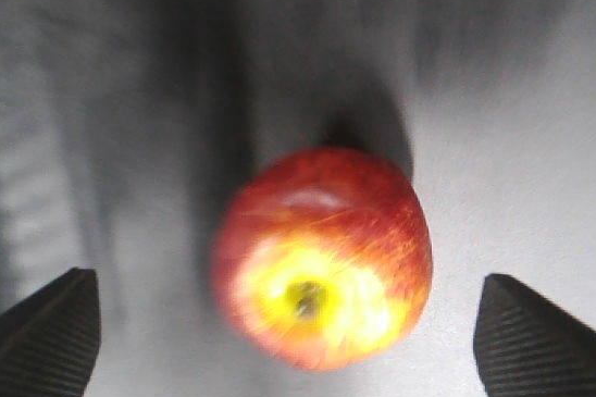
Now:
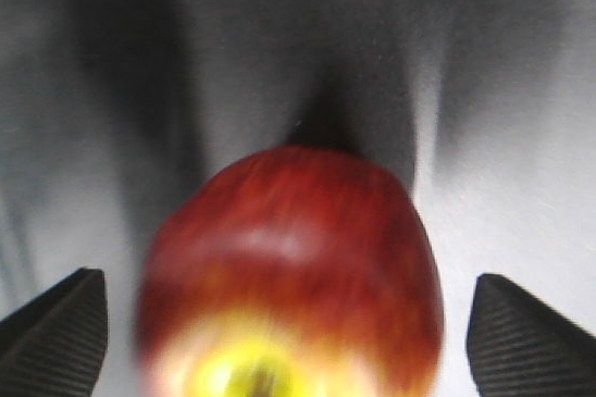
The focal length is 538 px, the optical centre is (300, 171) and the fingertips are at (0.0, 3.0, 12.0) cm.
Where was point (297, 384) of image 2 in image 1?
[333, 290]
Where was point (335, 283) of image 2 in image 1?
[360, 221]
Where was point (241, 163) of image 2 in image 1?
[294, 153]
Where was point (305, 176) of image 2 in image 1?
[339, 157]
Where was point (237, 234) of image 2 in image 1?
[295, 190]
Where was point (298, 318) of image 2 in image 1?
[336, 244]
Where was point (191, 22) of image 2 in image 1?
[251, 63]
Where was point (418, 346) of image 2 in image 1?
[414, 269]
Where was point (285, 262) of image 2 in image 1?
[327, 207]
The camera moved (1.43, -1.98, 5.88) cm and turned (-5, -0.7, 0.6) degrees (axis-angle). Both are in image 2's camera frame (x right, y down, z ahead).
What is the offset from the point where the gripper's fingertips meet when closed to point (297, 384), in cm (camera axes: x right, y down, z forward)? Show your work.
Match in image 1: (333, 290)
Lens distortion: small
Corrected for the turn = (333, 290) rotated by (5, 0.7, -0.6) degrees = (340, 241)
Shift in y = 241 - 384 = -143 px
Pixels from centre = 241 - 171 = 70 px
Depth = (focal length * move down - pixels from centre * move ahead) / shift = (538 * (-1.98) - 70 * 5.88) / (-143) = (-1065.24 - 411.6) / (-143) = -1476.84 / (-143) = 10.3 cm
Right of the camera = (x - centre x) * depth / focal length = (297 - 300) * 10.3 / 538 = -0.1 cm
Down from the camera = (y - centre y) * depth / focal length = (384 - 171) * 10.3 / 538 = 4.1 cm
From the fingertips = (right, down, depth) - fingertips = (-0.1, 4.1, 10.3) - (0.0, 3.0, 12.0) = (-0.1, 1.1, -1.7) cm
If I closed now, would that point be between the fingertips? yes
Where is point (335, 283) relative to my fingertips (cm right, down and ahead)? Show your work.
Match in image 1: (360, 221)
Lens distortion: small
Corrected for the turn = (360, 221) rotated by (5, 0.7, -0.6) degrees = (367, 173)
Shift in y = 173 - 283 = -110 px
Pixels from centre = 173 - 171 = 2 px
Depth = (focal length * move down - pixels from centre * move ahead) / shift = (538 * (-1.98) - 2 * 5.88) / (-110) = (-1065.24 - 11.76) / (-110) = -1077 / (-110) = 9.8 cm
Right of the camera = (x - centre x) * depth / focal length = (335 - 300) * 9.8 / 538 = 0.6 cm
Down from the camera = (y - centre y) * depth / focal length = (283 - 171) * 9.8 / 538 = 2.0 cm
From the fingertips = (right, down, depth) - fingertips = (0.6, 2.0, 9.8) - (0.0, 3.0, 12.0) = (0.6, -1.0, -2.2) cm
If I closed now, would that point be between the fingertips? maybe
